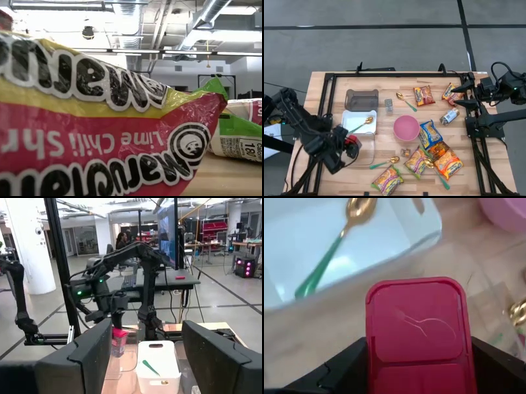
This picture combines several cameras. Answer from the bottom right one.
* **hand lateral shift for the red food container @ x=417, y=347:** Left 0.3 centimetres.
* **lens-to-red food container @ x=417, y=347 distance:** 8.8 centimetres.
